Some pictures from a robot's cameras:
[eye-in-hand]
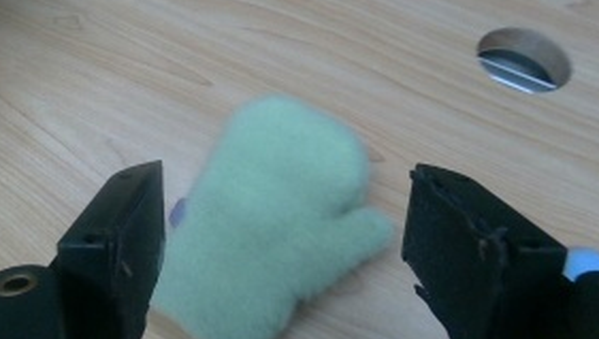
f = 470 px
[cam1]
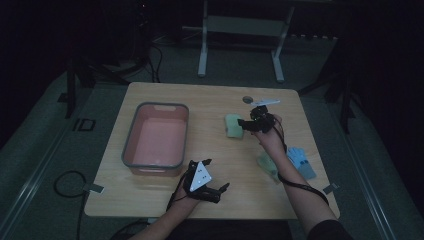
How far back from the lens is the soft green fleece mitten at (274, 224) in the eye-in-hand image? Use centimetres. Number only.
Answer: 18.6
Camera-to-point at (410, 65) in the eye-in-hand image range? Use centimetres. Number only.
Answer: 26.6
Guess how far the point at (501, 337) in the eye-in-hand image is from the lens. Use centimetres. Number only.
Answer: 7.5
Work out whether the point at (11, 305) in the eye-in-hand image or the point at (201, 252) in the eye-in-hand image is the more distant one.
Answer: point at (201, 252) in the eye-in-hand image
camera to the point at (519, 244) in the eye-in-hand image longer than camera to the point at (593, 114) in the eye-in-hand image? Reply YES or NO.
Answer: NO.
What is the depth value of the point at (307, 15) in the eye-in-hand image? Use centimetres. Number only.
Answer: 28.3
